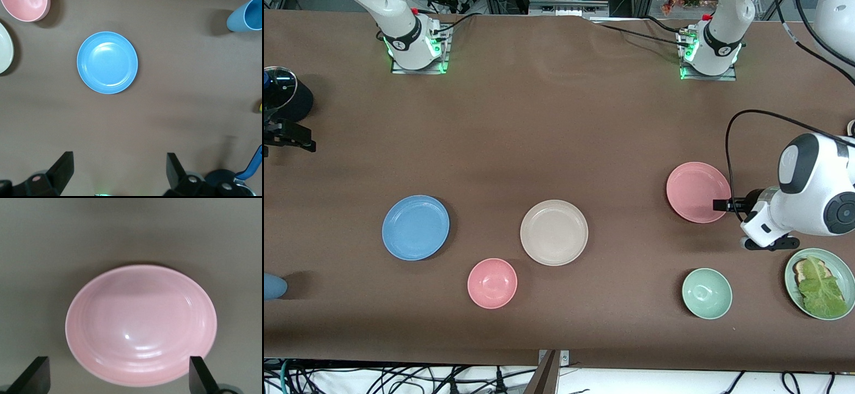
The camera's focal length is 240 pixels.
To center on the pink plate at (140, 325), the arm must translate right.
